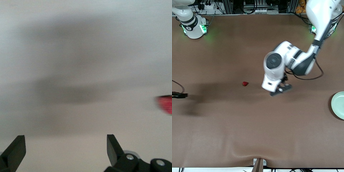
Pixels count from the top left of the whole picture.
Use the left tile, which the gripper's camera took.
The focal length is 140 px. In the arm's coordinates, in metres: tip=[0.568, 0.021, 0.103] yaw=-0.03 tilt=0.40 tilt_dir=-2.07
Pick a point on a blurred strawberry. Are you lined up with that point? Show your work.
Blurred strawberry: pixel (171, 104)
Spot straight below the gripper: (79, 91)
Gap right in the picture ~ 0.152 m
Gap up in the picture ~ -0.001 m
Picture right, in the arm's axes = (cos(yaw), sin(yaw)) = (cos(-0.03), sin(-0.03)) = (1.000, -0.030)
Picture up, in the arm's axes = (-sin(yaw), cos(yaw)) = (0.030, 1.000)
Move = gap right * picture right + gap up * picture up = 0.152 * (1.000, -0.030) + (-0.001) * (0.030, 1.000) = (0.152, -0.006) m
Target = tip + move = (0.568, 0.021) + (0.152, -0.006) = (0.720, 0.015) m
Distance to move = sqrt(0.152**2 + (-0.006)**2) = 0.152 m
Lined up (within 0.02 m)? 0.152 >= 0.02, so no
